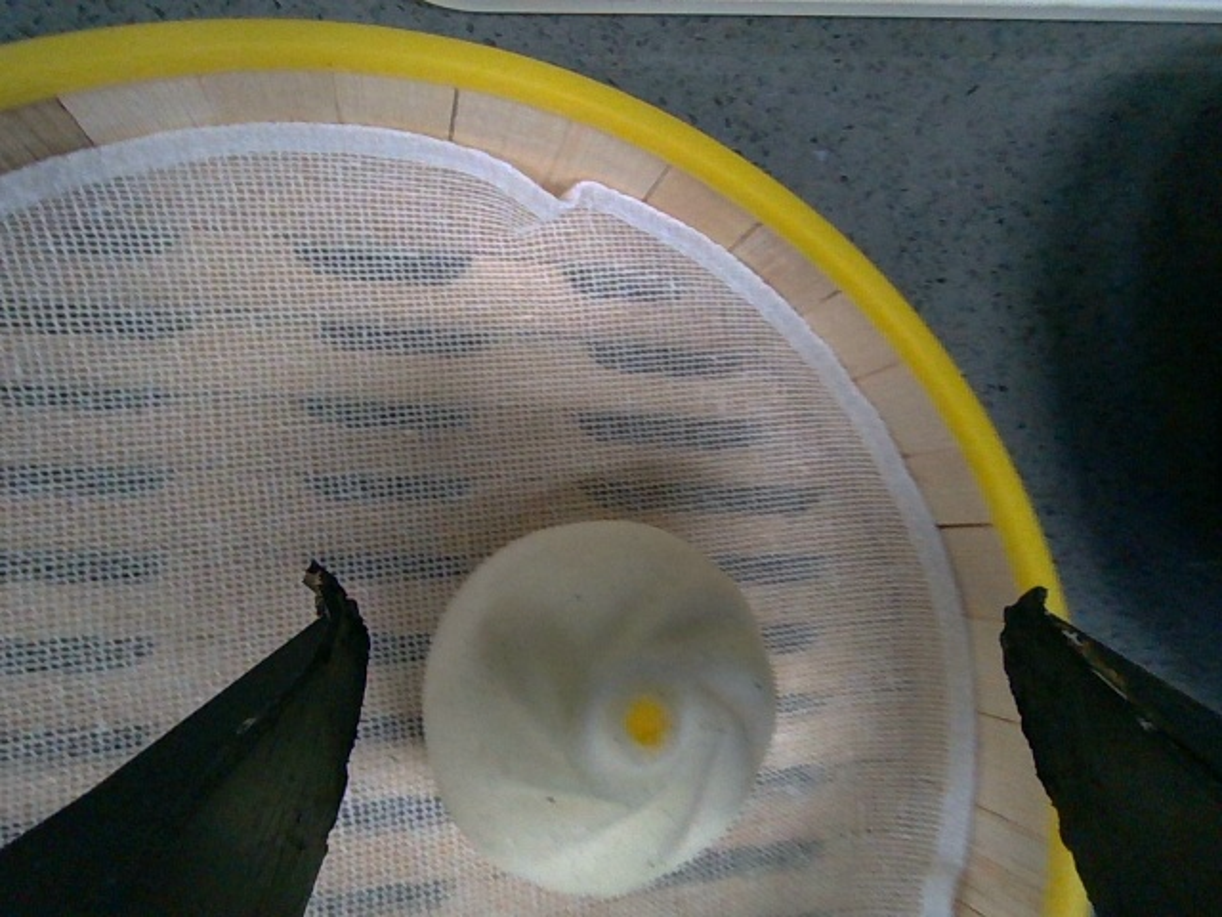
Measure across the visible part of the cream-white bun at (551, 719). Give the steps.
Physical span ≈ 5.2 cm
Edge pixels: (429, 754), (767, 660)
Span in the image = √((767 − 429)² + (754 − 660)²) = 351 px
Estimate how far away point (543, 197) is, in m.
0.129
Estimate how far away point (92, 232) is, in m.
0.114
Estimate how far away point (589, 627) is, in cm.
10.5
